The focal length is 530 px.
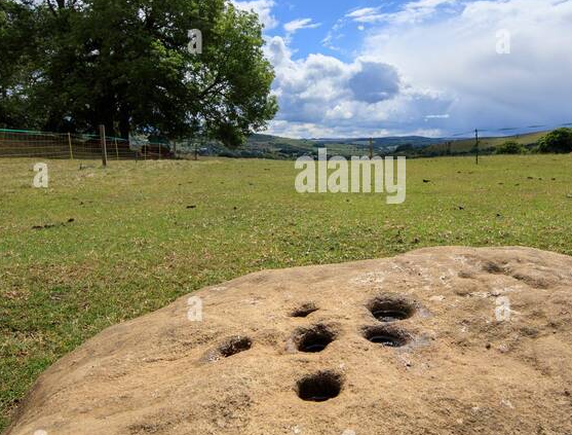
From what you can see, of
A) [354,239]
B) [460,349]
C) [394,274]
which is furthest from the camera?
[354,239]

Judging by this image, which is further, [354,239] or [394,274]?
[354,239]

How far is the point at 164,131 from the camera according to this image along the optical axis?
4356cm

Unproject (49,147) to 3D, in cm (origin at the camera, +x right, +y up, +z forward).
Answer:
(-1366, 409, 3349)

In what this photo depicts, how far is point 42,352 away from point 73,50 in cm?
3675

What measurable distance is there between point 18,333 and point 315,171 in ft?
59.2

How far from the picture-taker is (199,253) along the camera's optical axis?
962 cm

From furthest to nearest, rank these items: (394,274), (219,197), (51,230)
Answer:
(219,197), (51,230), (394,274)

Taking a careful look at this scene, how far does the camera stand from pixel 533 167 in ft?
77.9

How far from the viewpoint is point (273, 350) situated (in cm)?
323

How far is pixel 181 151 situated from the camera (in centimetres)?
4528

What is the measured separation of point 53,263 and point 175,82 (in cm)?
3257

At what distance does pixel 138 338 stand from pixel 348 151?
28.7 metres

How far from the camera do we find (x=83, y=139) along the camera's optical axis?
123 feet

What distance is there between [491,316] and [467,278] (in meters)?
0.60

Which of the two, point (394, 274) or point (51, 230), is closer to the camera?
point (394, 274)

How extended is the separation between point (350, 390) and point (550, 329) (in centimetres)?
141

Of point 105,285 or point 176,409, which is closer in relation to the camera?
point 176,409

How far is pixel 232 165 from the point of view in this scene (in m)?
34.1

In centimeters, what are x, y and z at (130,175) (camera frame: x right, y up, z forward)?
(-650, 179, 2403)

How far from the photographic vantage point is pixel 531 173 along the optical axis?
20877mm

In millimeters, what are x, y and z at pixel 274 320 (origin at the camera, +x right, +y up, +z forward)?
(-51, -700, 3620)

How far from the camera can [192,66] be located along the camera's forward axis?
130ft
